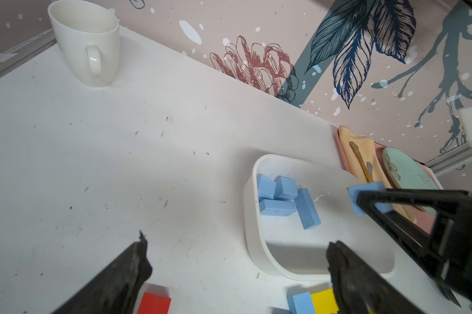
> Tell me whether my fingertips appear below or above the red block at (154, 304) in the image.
Above.
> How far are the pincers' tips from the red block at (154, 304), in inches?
Approx. 6.8 in.
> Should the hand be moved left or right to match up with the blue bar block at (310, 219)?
Right.
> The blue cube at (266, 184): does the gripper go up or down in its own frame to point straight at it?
Down.
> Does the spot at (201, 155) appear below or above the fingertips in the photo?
Above.
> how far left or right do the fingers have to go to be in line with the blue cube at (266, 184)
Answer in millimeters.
Right by 52 mm.
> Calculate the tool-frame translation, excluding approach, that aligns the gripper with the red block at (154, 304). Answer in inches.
Left by 3.3 in / down by 5.6 in.
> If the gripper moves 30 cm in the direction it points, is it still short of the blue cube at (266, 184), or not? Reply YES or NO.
NO.
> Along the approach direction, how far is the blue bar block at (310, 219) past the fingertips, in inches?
Approx. 6.8 in.
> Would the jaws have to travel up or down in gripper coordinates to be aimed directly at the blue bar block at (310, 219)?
Down.
